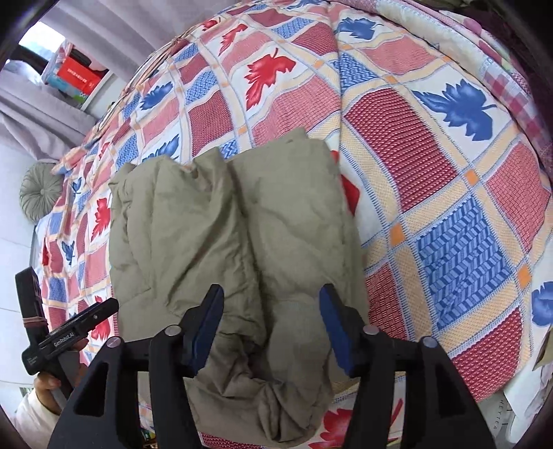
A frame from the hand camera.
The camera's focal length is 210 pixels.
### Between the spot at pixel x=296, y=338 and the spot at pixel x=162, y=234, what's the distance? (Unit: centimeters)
about 12.2 cm

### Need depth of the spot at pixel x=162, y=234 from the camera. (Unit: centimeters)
about 14.9 cm

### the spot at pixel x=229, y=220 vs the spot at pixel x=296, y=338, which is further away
the spot at pixel x=229, y=220

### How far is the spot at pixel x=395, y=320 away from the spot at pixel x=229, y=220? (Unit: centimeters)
about 16.9 cm

